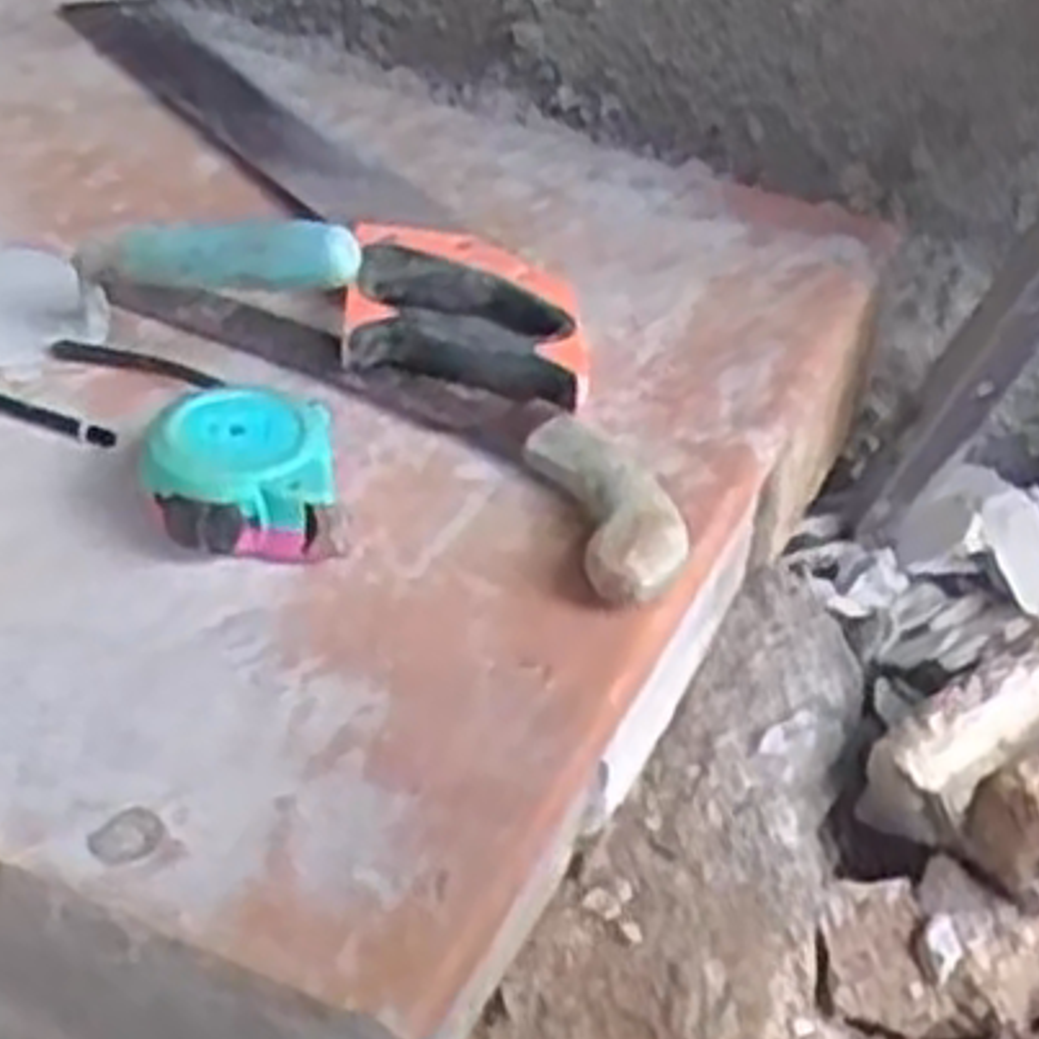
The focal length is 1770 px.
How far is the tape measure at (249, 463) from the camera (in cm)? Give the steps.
Edges: (139, 471), (335, 471)
Physical span ≈ 8.0 cm
Apparent span = 335 - 139 = 196 px
Depth = focal length · physical span / apparent span = 1770 · 8.0 / 196 = 72.2 cm
